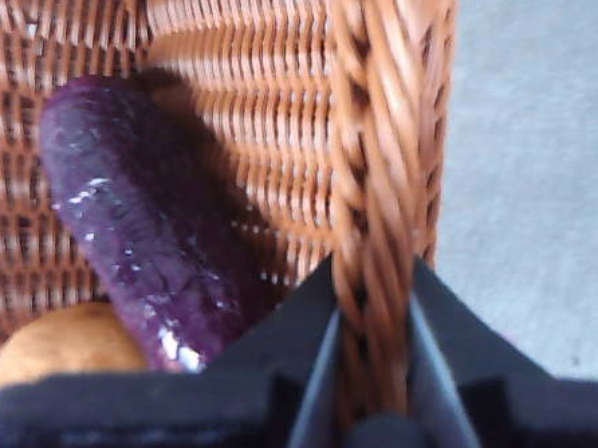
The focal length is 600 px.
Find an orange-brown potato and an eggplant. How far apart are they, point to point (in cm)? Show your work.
Orange-brown potato: at (81, 338), depth ≈ 17.5 cm
Eggplant: at (137, 201), depth ≈ 17.6 cm
Offset across the image ≈ 4.2 cm
Depth offset = 17.6 − 17.5 = 0.1 cm
Total distance = √(offset across the image² + depth offset²) = √(4.2² + 0.1²) = 4.2 cm
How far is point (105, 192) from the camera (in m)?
0.176
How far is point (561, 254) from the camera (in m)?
0.335
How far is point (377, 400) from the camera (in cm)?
9.5
